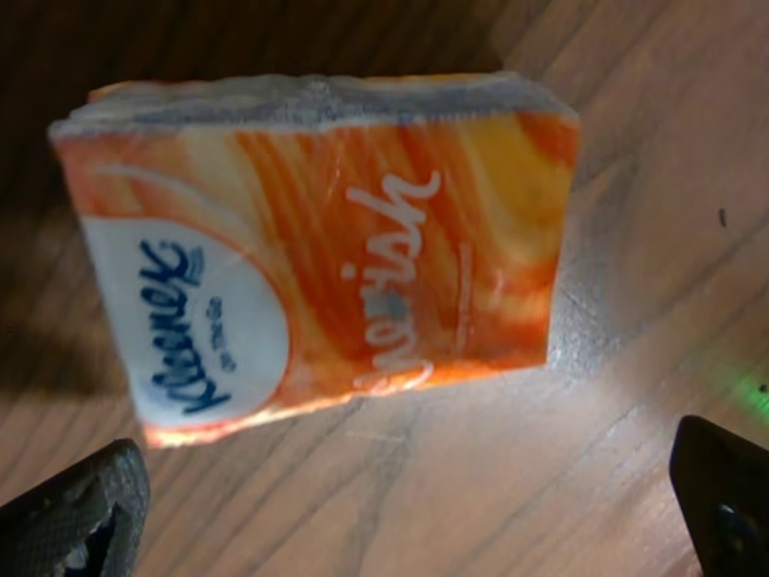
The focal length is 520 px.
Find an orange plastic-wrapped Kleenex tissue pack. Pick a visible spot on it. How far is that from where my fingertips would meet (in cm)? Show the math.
Where the fingertips would meet: pixel (396, 477), depth ≈ 9.5 cm
Orange plastic-wrapped Kleenex tissue pack: pixel (330, 255), depth ≈ 7.5 cm
Ahead = object depth - fingertip depth = 7.5 - 9.5 = -2.0 cm
Right of the fingertips ≈ -0.9 cm
Down from the fingertips ≈ -3.9 cm
Distance = sqrt(ahead^2 + right^2 + down^2) = sqrt((-2.0)^2 + (-0.9)^2 + (-3.9)^2) = 4.5 cm
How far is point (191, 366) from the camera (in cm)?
7.7
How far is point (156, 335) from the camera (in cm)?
7.3
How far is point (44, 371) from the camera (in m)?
0.10
